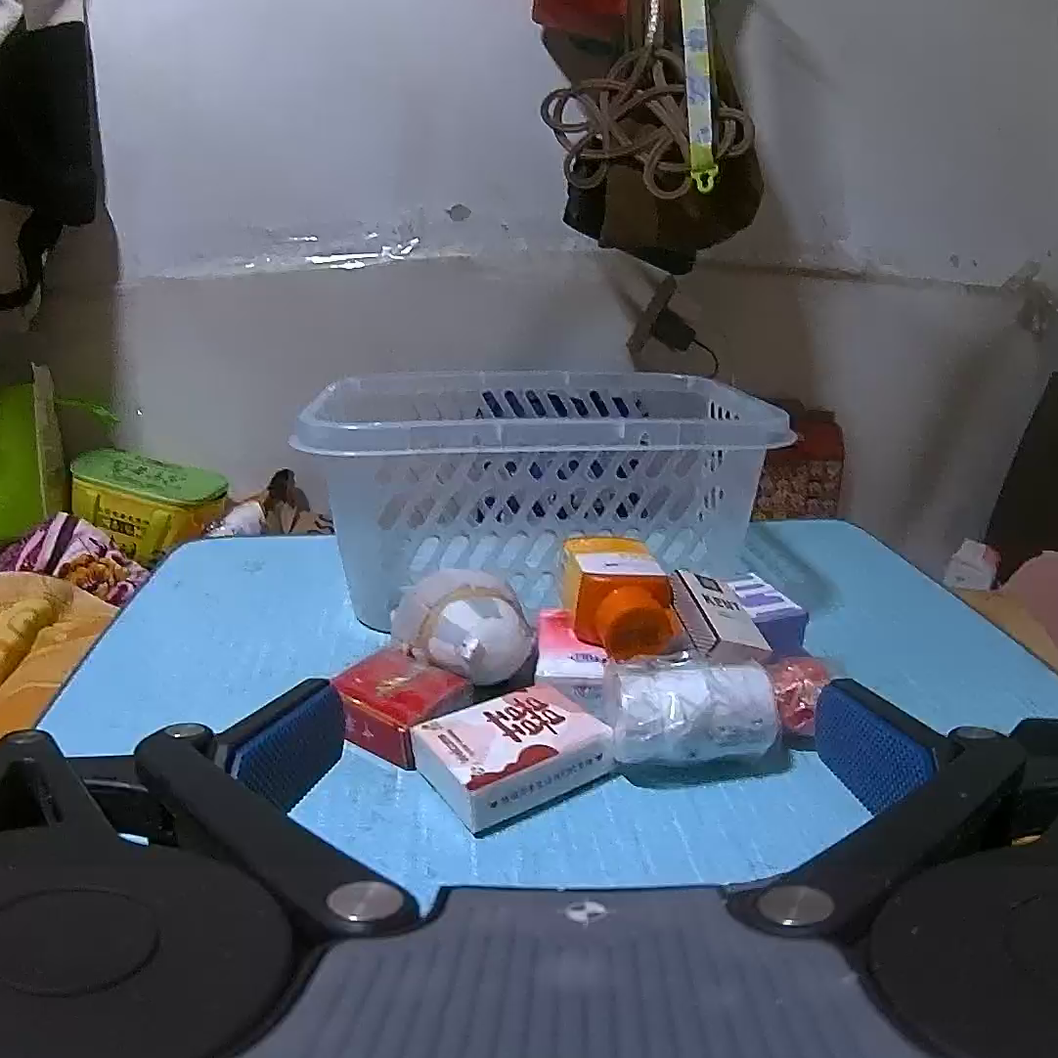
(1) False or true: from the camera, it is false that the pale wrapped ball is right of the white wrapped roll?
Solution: true
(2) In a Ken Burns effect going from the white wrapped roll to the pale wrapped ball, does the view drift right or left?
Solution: left
